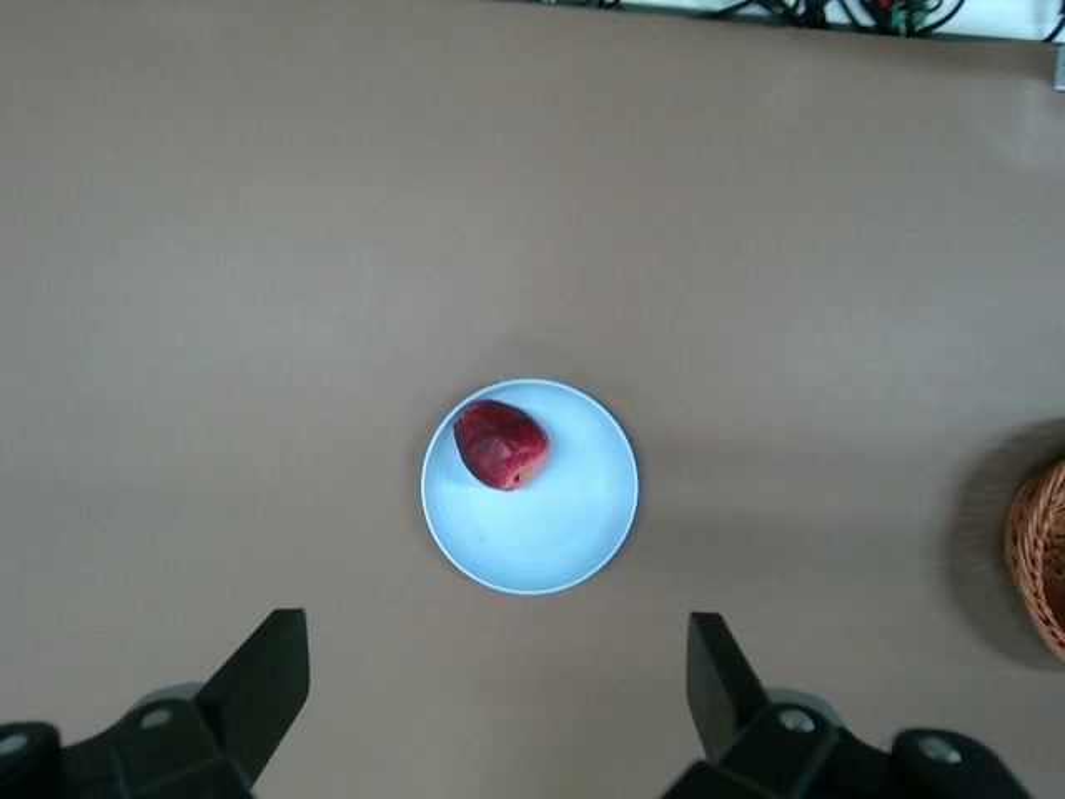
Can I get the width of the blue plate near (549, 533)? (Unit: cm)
About 20.0cm, judging by the image.
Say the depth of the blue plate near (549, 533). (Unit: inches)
It's about 24.2in away.
